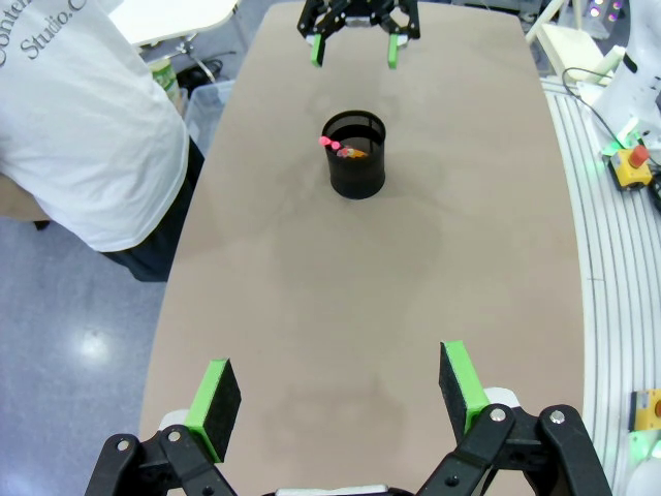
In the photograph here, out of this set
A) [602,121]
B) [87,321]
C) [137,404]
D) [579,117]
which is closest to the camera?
[602,121]

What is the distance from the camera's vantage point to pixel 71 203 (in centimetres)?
53.6

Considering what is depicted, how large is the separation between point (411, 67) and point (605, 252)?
1.710 feet

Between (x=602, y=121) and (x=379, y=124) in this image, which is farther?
(x=602, y=121)

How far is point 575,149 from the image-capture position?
690 millimetres

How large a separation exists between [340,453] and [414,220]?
12.81 inches

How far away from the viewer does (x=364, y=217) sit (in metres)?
0.528

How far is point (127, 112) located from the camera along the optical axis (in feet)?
1.756

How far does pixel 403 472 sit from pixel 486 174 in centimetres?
43.9

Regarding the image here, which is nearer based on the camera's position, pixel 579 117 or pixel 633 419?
pixel 633 419

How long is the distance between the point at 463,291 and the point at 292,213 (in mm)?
264

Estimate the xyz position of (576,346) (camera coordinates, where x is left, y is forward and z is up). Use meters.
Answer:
(-0.331, 0.425, -0.123)

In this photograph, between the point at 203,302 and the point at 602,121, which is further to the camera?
the point at 602,121

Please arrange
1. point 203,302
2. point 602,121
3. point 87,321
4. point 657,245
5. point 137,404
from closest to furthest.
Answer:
point 203,302 < point 657,245 < point 602,121 < point 137,404 < point 87,321

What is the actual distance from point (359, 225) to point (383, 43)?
416 millimetres

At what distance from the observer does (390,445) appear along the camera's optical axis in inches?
16.19

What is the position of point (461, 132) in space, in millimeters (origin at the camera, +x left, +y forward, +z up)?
(-209, 568, 202)

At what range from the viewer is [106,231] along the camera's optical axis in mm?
620

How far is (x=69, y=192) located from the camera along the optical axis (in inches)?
20.44

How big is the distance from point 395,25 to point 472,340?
40.0 cm

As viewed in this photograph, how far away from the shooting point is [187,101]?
184.2 centimetres

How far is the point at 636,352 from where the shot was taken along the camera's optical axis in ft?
1.717

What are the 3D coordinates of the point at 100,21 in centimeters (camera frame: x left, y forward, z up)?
(37.1, 43.0, 37.5)
